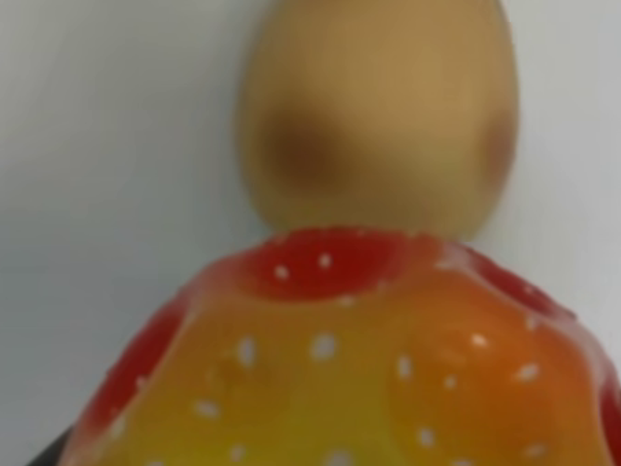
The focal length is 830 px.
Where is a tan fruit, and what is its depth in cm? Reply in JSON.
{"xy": [375, 91], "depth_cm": 15.6}
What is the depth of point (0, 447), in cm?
21.1
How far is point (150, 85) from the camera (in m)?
0.214
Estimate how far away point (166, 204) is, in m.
0.213
